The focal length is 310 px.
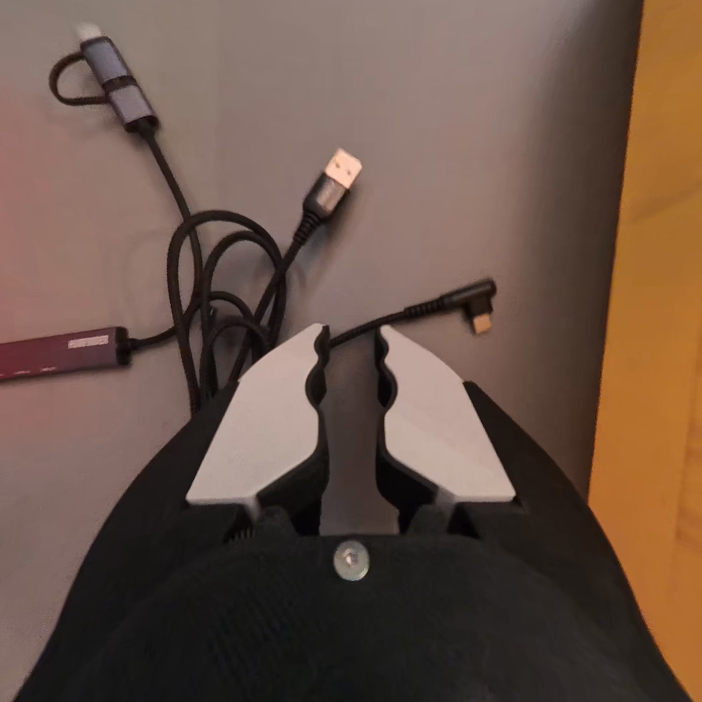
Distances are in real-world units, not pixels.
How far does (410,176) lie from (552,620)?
15.2cm

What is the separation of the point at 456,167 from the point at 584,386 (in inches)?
4.43

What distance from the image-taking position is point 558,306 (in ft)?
0.435

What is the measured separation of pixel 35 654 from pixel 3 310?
8.54 inches

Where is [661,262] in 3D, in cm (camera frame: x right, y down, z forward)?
(10.1, -2.9, 9.7)

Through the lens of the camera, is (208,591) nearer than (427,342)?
Yes

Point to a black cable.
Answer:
(362, 331)

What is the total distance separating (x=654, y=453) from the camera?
0.095 metres

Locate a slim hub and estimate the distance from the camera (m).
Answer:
[50, 356], 0.173 m

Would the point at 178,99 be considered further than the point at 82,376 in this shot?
No

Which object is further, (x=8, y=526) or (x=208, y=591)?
(x=8, y=526)

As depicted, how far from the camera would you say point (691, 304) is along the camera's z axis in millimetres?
84

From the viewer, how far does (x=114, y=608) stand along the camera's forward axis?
0.049 m

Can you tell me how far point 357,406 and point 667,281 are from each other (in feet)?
0.403

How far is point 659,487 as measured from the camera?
9.2cm

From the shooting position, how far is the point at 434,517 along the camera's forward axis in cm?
6.0

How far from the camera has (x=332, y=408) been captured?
0.155 meters

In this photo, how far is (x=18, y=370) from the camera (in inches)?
6.99

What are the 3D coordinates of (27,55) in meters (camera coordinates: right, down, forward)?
(-0.178, -0.163, 0.170)
